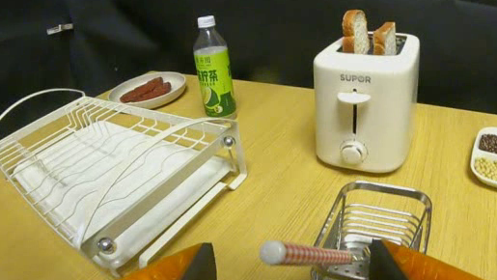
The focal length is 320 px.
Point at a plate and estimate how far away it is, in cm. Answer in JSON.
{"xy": [172, 78], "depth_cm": 74.1}
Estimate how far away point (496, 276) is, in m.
0.219
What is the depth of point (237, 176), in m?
0.414
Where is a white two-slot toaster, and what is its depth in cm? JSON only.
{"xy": [365, 81], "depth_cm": 34.6}
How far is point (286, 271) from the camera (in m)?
0.265
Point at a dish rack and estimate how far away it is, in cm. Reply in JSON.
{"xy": [158, 165], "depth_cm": 43.5}
